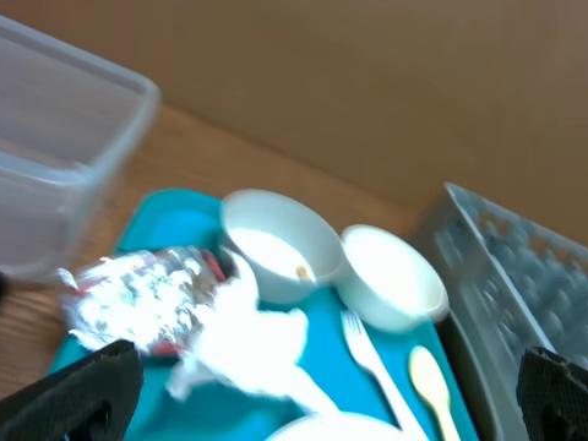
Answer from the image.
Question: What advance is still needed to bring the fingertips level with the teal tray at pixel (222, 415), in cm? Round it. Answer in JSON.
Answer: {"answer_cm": 10}

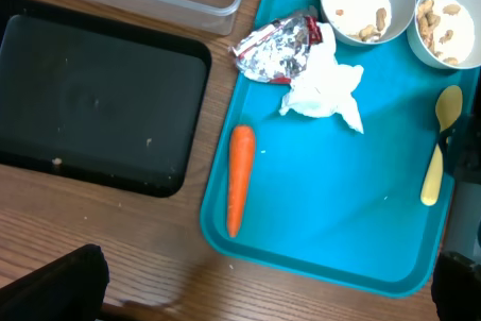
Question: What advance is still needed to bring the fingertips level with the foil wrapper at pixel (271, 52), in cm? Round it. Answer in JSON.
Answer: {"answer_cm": 35}

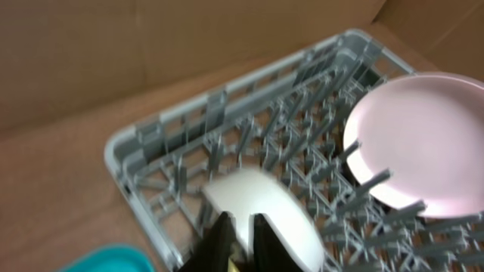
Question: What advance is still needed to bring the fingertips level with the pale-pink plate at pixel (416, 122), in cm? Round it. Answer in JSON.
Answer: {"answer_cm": 22}

